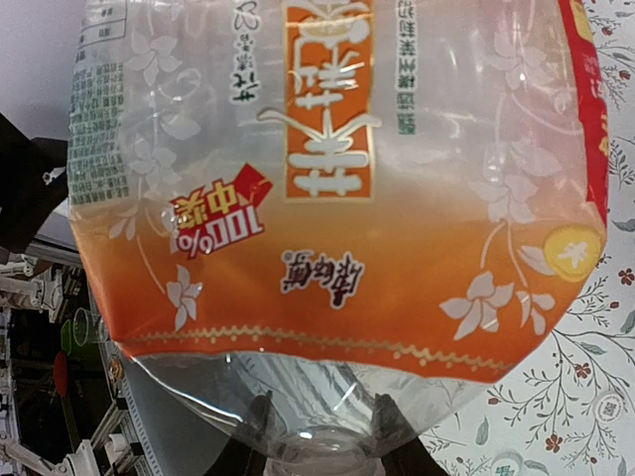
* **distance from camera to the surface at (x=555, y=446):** 21.8 centimeters
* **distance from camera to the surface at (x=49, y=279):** 96.9 centimeters
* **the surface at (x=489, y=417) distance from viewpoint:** 26.4 centimeters
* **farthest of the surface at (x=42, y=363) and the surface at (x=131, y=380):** the surface at (x=42, y=363)
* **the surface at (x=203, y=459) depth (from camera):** 44.3 centimeters
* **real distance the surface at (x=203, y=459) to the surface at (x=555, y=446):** 49.3 centimeters
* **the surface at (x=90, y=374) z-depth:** 209.9 centimeters
